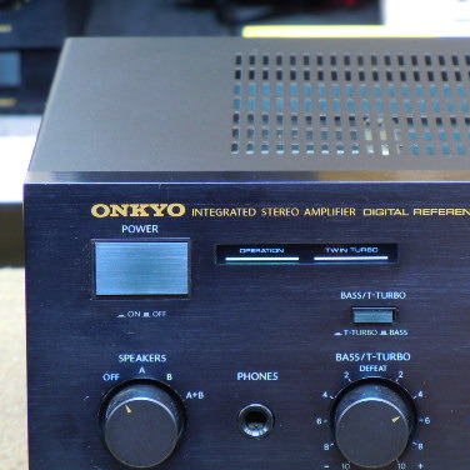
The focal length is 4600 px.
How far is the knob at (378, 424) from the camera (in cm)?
147.0
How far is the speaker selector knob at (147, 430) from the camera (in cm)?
146.9
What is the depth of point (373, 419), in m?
1.462
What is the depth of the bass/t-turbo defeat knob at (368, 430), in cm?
147.0
